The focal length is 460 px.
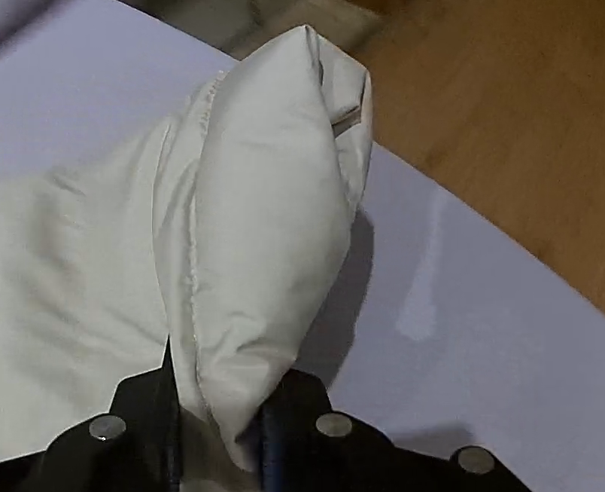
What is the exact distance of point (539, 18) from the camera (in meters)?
1.252

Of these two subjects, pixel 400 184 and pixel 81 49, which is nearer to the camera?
pixel 400 184

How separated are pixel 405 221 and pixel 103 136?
157 millimetres

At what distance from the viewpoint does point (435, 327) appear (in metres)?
0.180

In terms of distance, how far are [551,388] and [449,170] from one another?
907 millimetres

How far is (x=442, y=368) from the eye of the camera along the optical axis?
6.82 inches

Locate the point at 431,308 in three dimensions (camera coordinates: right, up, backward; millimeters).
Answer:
(53, -25, -183)

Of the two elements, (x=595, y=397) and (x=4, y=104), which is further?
(x=4, y=104)

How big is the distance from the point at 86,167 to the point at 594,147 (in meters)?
1.233

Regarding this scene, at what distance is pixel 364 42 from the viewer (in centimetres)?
121.2

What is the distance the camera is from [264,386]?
8.9 cm

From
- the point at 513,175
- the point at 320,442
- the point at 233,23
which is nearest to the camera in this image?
the point at 320,442

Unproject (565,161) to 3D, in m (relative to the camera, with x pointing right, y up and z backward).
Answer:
(0.671, 0.196, -1.018)

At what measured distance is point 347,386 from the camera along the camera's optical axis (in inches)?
6.70

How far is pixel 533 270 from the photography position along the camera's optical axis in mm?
188

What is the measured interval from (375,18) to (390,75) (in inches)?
10.01

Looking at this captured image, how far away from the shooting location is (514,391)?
169 millimetres

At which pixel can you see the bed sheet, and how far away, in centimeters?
(484, 320), 18.0 centimeters
